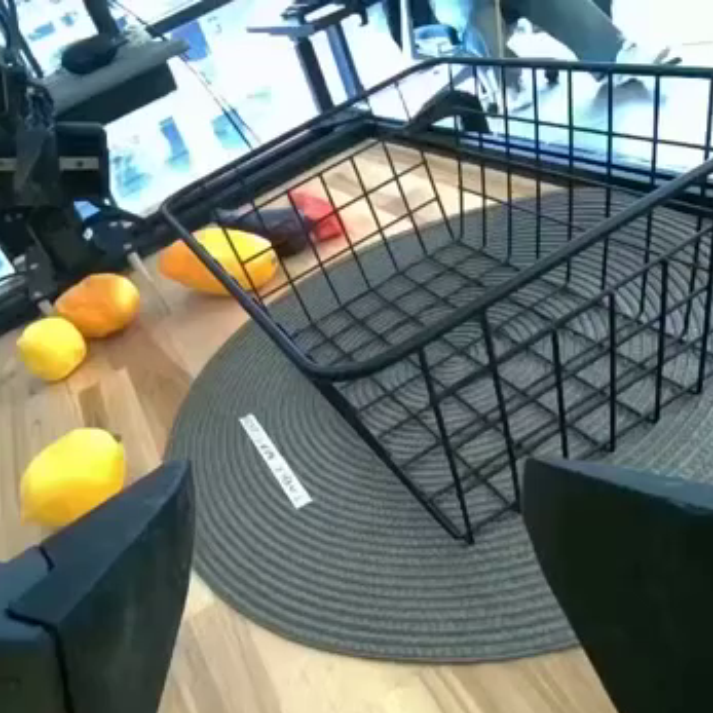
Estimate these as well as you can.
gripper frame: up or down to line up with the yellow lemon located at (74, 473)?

down

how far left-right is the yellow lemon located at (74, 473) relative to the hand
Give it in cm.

left by 14.3

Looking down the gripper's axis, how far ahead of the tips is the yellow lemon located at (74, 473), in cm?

24.5

